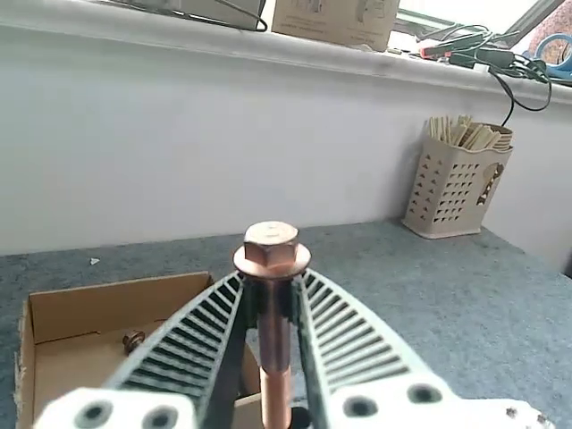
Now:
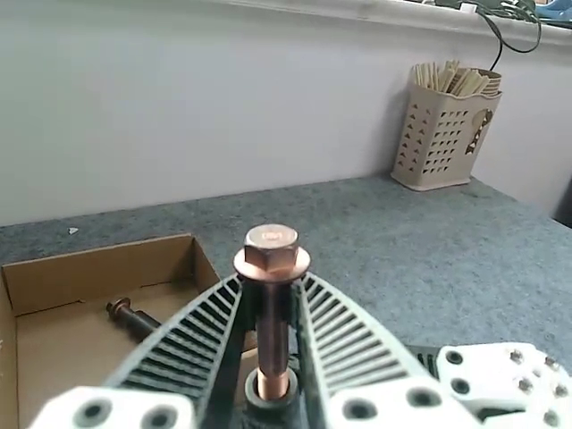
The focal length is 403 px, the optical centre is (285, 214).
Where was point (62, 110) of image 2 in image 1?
[95, 148]
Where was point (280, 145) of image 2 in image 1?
[295, 188]
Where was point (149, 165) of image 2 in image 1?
[171, 202]
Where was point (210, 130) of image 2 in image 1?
[230, 171]
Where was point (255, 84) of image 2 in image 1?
[275, 131]
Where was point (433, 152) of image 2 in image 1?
[444, 201]
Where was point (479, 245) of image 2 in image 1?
[488, 297]
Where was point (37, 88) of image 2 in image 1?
[74, 127]
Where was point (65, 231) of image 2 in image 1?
[87, 261]
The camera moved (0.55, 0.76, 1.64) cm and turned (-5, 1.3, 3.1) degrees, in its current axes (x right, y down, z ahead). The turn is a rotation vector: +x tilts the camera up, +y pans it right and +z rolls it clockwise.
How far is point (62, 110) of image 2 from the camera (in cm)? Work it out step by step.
Match in image 1: (95, 148)
Lens distortion: small
Without the rotation = (95, 148) rotated by (5, -1.3, -3.1) degrees = (76, 121)
Shift in x = 76 - 62 = 14 px
Pixels from centre = 76 - 285 = -209 px
Depth = (focal length × move right - pixels from centre × move ahead) / shift = (403 × 0.55 - (-209) × 1.64) / 14 = (221.65 - (-342.76)) / 14 = 564.41 / 14 = 40.3 cm
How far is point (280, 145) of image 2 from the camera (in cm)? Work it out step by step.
Match in image 1: (295, 188)
Lens distortion: small
Without the rotation = (295, 188) rotated by (5, -1.3, -3.1) degrees = (284, 152)
Shift in y = 152 - 145 = 7 px, too small to triangulate
Depth by eye ≈ 56.2 cm
